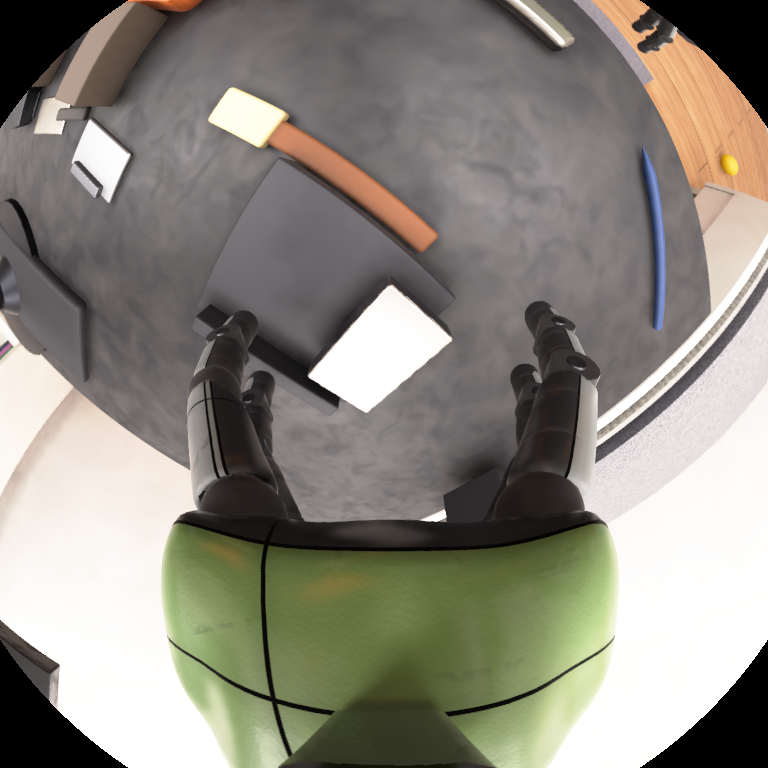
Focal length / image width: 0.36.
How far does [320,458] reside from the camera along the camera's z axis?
1.011 feet

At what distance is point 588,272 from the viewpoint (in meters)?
0.167

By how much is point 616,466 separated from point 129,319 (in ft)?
3.801

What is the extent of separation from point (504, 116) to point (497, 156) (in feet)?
0.102

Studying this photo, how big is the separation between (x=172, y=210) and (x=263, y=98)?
0.103 metres

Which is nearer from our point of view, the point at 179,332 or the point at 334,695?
the point at 334,695

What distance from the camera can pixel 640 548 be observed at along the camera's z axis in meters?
0.897

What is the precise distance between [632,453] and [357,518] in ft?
2.817

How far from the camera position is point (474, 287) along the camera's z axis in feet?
0.600

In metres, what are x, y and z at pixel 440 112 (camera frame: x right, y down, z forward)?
(0.034, -0.163, 0.107)

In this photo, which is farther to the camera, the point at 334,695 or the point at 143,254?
the point at 143,254

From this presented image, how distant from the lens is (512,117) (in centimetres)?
10.3

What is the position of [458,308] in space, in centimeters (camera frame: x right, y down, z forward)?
(5.5, -5.5, 19.4)

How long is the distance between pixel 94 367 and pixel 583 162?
0.546 m

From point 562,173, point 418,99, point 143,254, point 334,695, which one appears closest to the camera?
point 334,695

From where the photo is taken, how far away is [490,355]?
219 millimetres

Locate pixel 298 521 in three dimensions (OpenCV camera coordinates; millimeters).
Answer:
(-15, 23, 42)

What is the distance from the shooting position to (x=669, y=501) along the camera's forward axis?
2.909 feet

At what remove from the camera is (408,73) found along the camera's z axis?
0.090 meters

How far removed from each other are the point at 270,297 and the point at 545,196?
0.199 meters

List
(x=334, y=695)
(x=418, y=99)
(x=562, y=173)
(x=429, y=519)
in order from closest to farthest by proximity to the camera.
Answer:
(x=334, y=695) → (x=418, y=99) → (x=562, y=173) → (x=429, y=519)

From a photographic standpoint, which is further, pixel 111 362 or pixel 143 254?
pixel 111 362

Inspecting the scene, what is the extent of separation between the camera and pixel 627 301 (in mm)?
177
